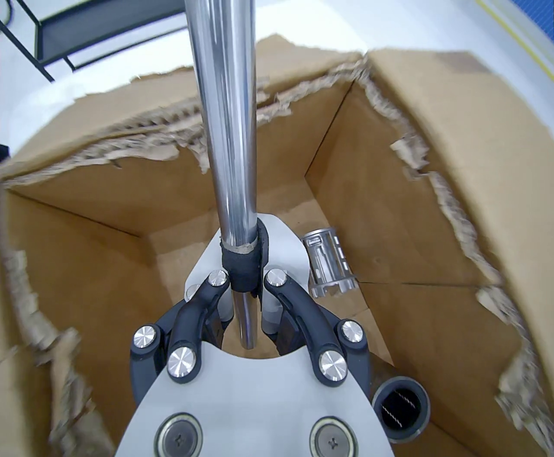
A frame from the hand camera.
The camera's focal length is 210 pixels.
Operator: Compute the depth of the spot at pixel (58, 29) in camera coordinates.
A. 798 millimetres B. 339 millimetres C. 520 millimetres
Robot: A.
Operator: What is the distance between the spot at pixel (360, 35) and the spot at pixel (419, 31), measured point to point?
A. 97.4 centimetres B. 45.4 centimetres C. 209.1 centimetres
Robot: B.
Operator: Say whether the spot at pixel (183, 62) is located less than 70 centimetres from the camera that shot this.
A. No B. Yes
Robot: B.
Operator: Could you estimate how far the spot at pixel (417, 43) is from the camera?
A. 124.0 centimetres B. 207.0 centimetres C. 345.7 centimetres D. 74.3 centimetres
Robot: A.
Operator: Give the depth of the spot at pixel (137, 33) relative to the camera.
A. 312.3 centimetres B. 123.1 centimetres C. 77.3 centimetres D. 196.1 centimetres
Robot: B.
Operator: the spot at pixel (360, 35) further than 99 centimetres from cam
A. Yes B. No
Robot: A.
